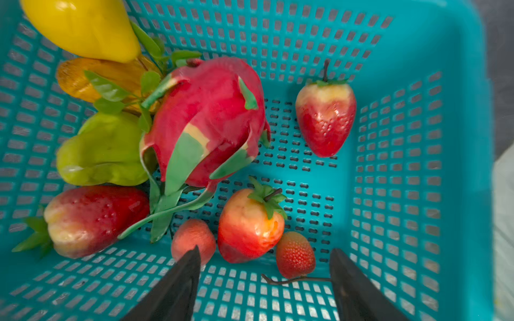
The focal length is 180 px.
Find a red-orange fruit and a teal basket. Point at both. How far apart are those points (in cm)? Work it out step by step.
Red-orange fruit: at (250, 225), depth ≈ 16.1 cm
Teal basket: at (403, 139), depth ≈ 15.2 cm
Offset across the image ≈ 14.7 cm
Depth offset = 16.1 - 15.2 = 0.9 cm
Total distance = √(offset across the image² + depth offset²) = √(14.7² + 0.9²) = 14.7 cm
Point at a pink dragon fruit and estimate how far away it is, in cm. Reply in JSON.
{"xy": [205, 119], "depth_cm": 12.4}
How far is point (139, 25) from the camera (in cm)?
17.2
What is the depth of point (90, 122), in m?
0.162
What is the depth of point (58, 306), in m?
0.126
